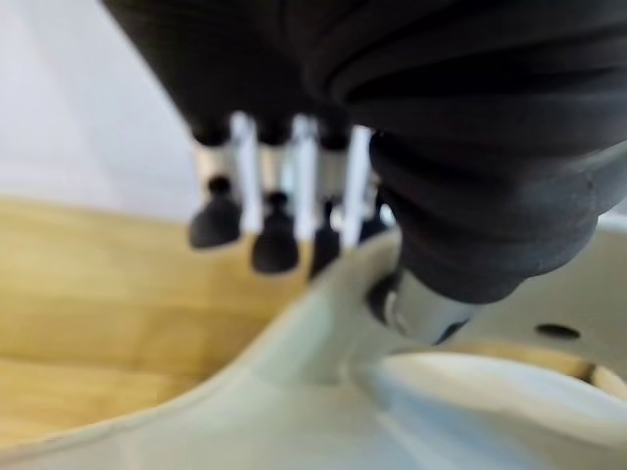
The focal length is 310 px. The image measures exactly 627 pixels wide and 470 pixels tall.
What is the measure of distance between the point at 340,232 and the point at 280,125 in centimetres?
6.6

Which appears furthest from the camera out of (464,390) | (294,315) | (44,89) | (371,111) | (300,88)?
(44,89)

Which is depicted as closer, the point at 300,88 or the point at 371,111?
the point at 371,111

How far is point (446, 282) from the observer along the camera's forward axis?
81 millimetres

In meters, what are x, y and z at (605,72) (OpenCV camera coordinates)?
(0.043, -0.027, 0.046)

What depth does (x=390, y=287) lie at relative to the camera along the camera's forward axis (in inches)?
4.54

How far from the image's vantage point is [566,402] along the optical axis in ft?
0.56

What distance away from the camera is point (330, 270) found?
12.0 cm

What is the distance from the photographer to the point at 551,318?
0.13 m

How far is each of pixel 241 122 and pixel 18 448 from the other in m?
0.16

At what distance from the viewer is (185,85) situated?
0.09 m

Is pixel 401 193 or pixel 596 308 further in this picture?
pixel 596 308

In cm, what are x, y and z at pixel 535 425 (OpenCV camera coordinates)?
(11.4, 9.2, 16.3)

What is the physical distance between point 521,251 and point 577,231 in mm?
11

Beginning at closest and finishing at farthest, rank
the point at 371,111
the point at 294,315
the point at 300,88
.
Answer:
the point at 371,111 < the point at 300,88 < the point at 294,315

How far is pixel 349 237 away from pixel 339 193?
2.4cm

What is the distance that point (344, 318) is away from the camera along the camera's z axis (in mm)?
136

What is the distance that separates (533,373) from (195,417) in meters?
0.18

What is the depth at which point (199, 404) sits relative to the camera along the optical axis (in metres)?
0.13

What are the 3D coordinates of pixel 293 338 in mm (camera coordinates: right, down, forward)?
(-12, 37, 132)

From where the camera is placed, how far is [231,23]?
0.223ft

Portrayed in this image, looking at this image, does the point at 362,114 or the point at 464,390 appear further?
the point at 464,390

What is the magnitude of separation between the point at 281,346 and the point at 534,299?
0.358 feet
